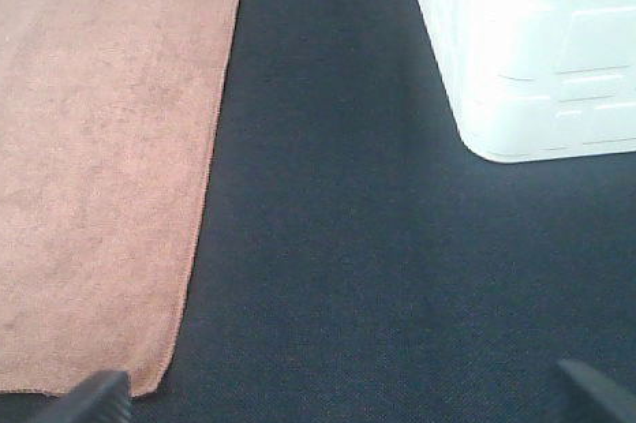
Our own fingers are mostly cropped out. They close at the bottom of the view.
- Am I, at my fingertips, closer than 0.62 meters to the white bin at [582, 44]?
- yep
